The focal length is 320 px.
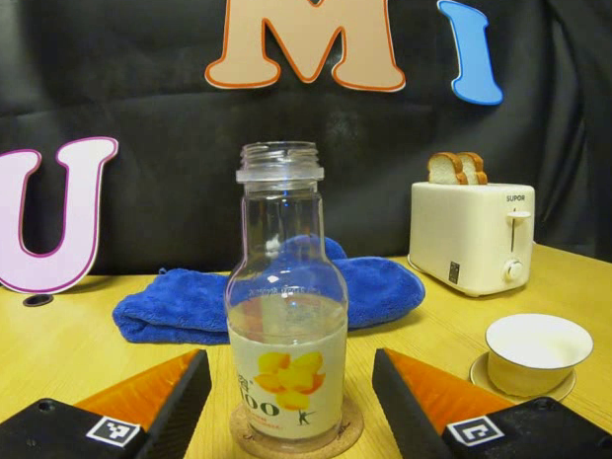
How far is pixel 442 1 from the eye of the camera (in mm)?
487

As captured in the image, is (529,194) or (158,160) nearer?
(529,194)

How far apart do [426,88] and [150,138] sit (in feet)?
1.714

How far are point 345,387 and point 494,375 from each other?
0.110 m

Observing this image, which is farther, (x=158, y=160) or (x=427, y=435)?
(x=158, y=160)

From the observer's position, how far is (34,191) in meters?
0.393

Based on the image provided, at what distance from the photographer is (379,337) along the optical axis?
29.4 centimetres

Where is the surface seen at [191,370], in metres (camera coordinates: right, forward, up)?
(-0.050, 0.121, -0.072)

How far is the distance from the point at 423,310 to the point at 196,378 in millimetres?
296

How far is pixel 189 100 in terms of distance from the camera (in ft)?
1.439

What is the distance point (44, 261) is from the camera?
373 millimetres

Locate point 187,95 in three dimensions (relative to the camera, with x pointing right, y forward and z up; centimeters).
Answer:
(-18.8, 43.6, 24.2)

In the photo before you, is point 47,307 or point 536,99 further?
point 536,99

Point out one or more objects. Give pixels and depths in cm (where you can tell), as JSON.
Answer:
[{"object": "clear water bottle", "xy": [286, 313]}, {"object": "cream toaster", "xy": [472, 236], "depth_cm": 35.7}, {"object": "round cork coaster", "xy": [344, 441], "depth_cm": 15.1}, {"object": "white teacup", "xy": [538, 350], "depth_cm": 16.1}, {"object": "folded blue towel", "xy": [176, 308], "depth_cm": 29.6}]

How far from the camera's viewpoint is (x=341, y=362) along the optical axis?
0.443 ft

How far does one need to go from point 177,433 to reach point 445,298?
371 mm

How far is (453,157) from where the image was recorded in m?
0.427

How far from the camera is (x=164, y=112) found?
43.5cm
